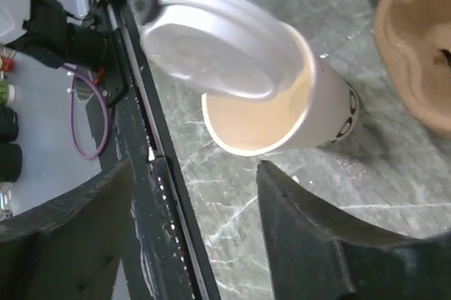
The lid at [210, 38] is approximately 3.0 inches in width.
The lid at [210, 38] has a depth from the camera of 6.1 inches.
